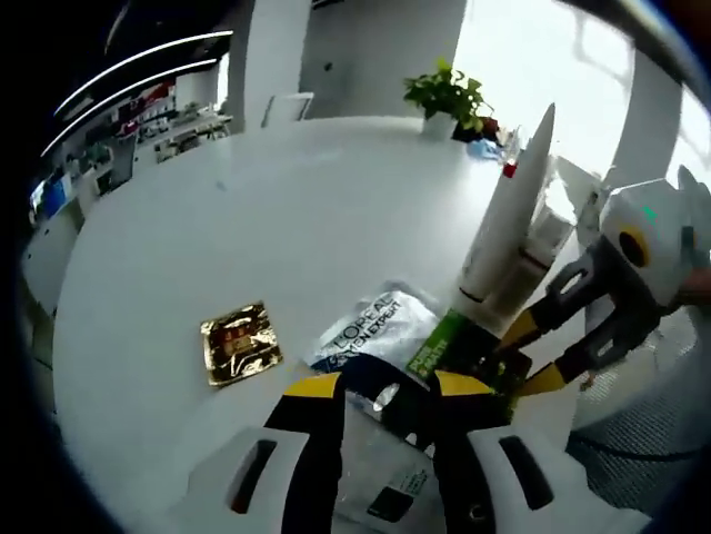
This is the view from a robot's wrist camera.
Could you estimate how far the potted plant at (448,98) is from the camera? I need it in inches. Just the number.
27.8
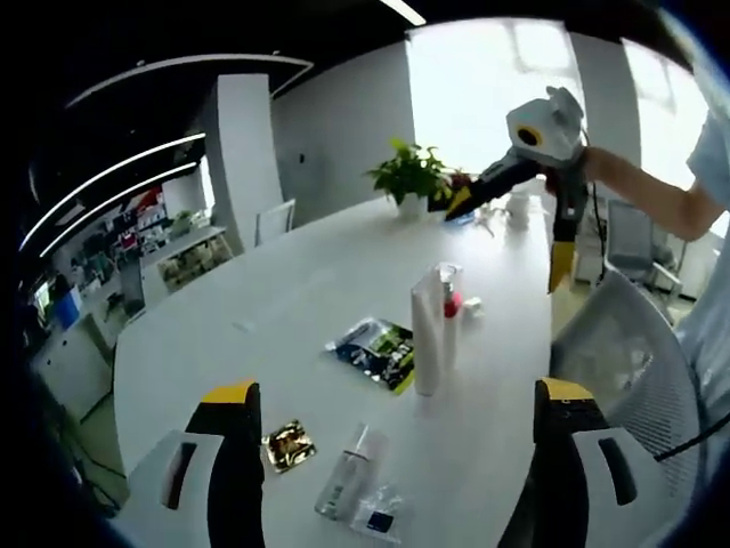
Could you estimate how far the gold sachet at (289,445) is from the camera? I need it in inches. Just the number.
9.3
